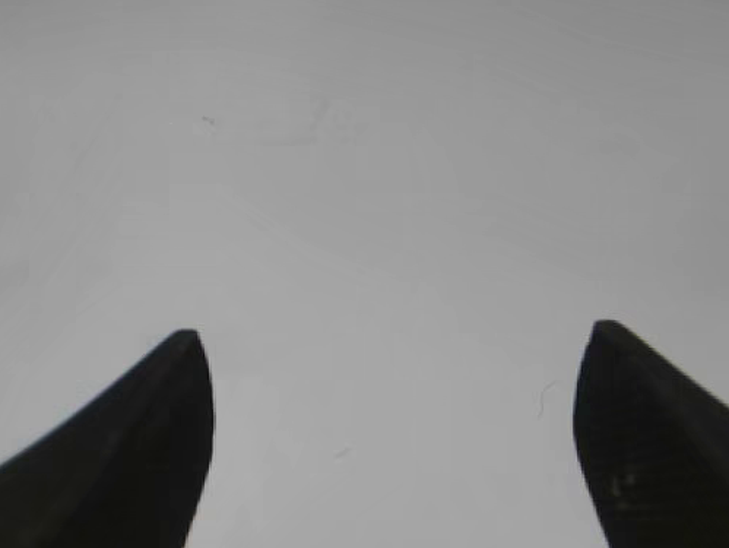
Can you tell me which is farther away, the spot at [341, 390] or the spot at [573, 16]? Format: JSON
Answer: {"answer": "spot at [573, 16]"}
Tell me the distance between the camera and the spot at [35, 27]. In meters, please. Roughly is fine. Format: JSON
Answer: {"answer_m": 0.49}
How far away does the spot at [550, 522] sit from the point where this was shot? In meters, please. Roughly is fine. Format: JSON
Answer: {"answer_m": 0.32}
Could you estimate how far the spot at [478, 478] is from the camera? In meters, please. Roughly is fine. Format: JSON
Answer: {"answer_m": 0.33}
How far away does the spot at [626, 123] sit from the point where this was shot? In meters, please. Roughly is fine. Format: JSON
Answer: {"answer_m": 0.46}
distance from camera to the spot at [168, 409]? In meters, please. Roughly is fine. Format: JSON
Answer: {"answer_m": 0.10}
